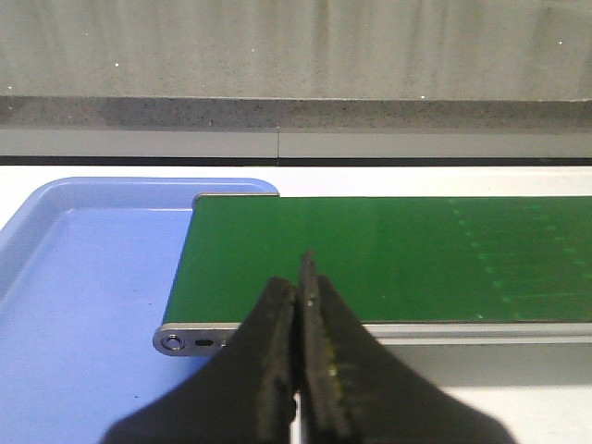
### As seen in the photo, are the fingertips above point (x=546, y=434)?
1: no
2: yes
2

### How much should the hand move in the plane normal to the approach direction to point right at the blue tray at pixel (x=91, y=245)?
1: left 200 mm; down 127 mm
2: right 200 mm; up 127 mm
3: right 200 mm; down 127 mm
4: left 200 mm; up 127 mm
1

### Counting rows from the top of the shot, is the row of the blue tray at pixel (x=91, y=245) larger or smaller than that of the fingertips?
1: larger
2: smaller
2

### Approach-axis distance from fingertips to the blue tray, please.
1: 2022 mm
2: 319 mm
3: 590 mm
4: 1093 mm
2

